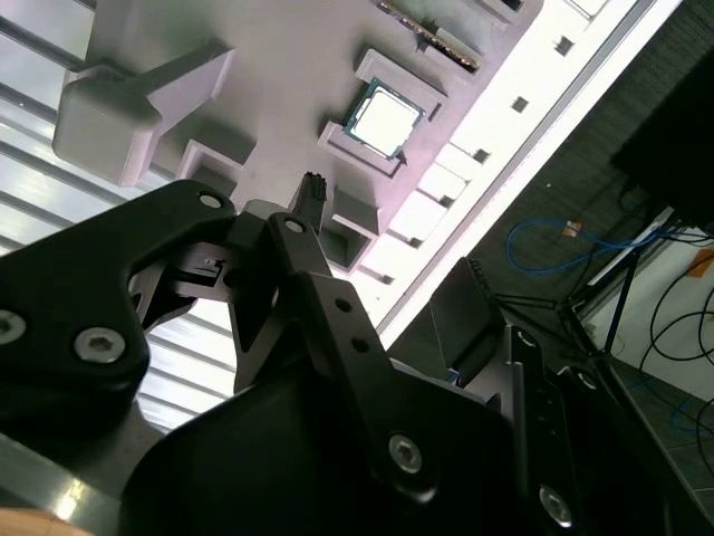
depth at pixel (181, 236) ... 9.3cm.
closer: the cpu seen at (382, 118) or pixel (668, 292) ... The cpu seen at (382, 118).
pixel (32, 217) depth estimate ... 32.7cm.
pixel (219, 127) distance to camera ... 28.4cm.
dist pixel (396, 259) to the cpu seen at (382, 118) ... 11.8cm.
